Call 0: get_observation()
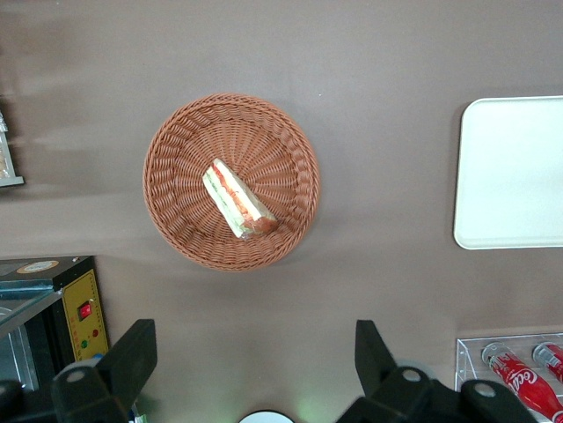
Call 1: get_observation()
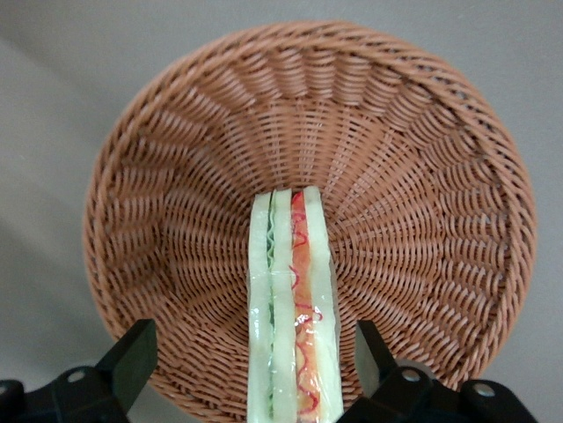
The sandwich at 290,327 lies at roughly 19 centimeters from the camera.
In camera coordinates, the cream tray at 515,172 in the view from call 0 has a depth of 60 centimeters.
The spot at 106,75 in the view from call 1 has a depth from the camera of 25 centimeters.
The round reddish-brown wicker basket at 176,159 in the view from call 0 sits 59 centimeters from the camera.
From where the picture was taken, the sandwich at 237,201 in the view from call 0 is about 52 centimeters away.
